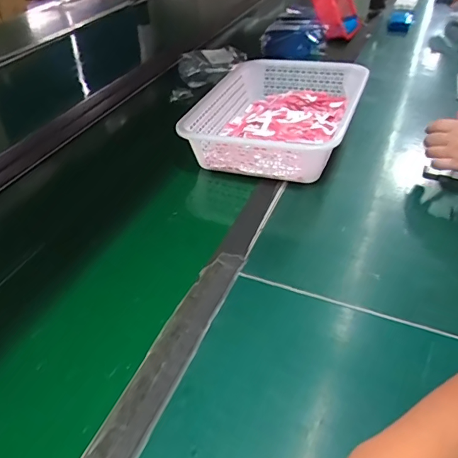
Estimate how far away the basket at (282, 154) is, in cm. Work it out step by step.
Endpoints: (177, 121), (350, 120)
Physical span ≈ 31.7 cm
Apparent span = √((350 - 177)² + (121 - 120)²) = 173 px
Focal length ≈ 440 px
Distance = focal length × physical span / apparent span = 440 × 31.7 / 173 = 80.6 cm
